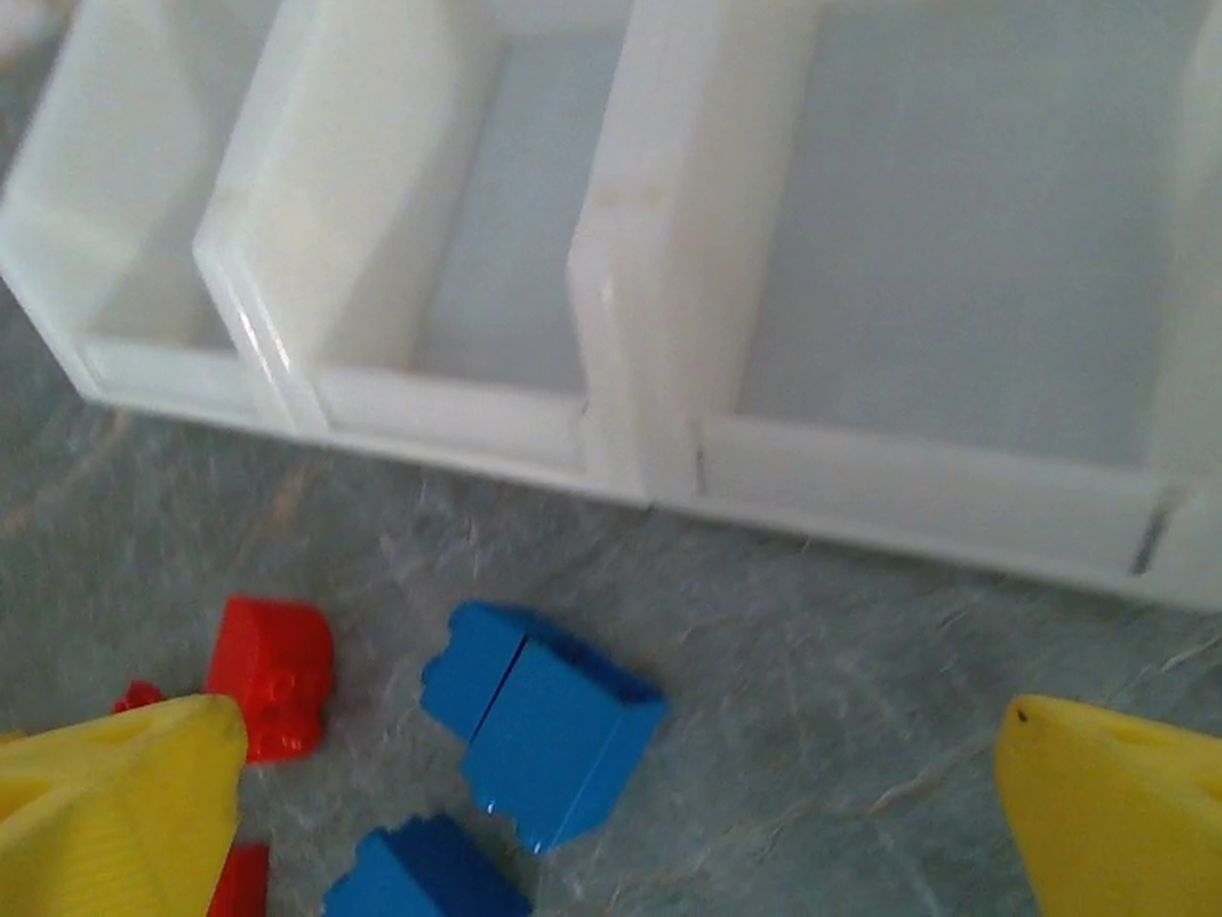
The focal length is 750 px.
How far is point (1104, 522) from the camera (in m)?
0.138
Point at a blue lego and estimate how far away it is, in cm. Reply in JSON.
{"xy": [558, 725], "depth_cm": 18.1}
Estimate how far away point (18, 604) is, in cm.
32.1
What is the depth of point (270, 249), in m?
0.206
